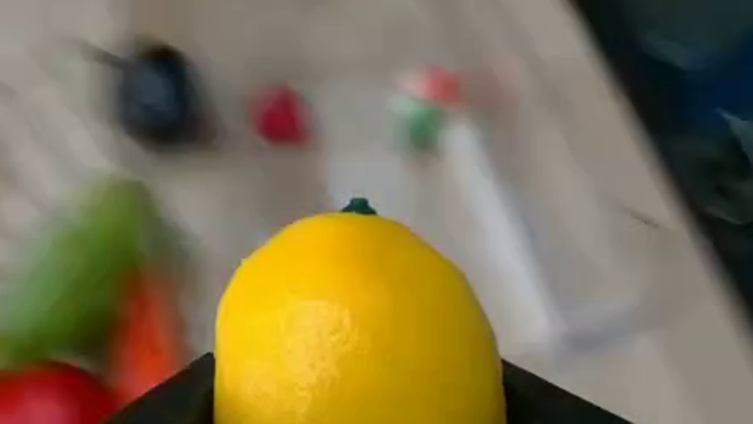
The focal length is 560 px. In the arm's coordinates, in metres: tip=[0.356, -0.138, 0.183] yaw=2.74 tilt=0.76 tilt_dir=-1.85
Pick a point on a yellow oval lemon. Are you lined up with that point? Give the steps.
Yellow oval lemon: at (359, 399)
Spot straight below the gripper: (356, 382)
Offset right in the picture ≈ 0.001 m
Offset up in the picture ≈ -0.009 m
Picture right, in the arm's axes = (cos(yaw), sin(yaw)) = (cos(2.74), sin(2.74)) = (-0.920, 0.391)
Picture up, in the arm's axes = (-sin(yaw), cos(yaw)) = (-0.391, -0.920)
Move = offset right × picture right + offset up × picture up = 0.001 × (-0.920, 0.391) + (-0.009) × (-0.391, -0.920) = (0.003, 0.009) m
Target = tip + move = (0.356, -0.138) + (0.003, 0.009) = (0.359, -0.129) m
Distance to move = √(0.003² + 0.009²) = 0.009 m
Lined up (within 0.02 m)? 0.009 < 0.02, so yes
